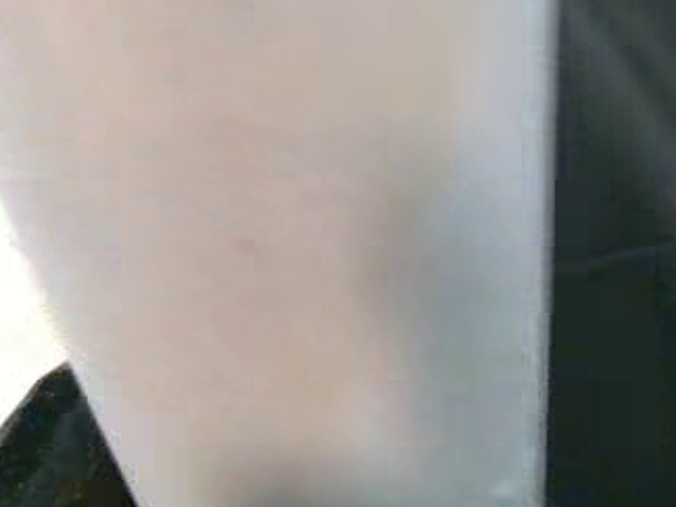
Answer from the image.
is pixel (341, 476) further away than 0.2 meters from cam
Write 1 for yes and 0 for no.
0
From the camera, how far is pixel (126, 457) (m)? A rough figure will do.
0.07
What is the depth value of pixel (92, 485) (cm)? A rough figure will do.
7
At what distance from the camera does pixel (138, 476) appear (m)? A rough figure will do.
0.07
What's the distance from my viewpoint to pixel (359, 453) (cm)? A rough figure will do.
6
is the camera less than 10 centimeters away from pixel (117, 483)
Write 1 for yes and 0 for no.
1
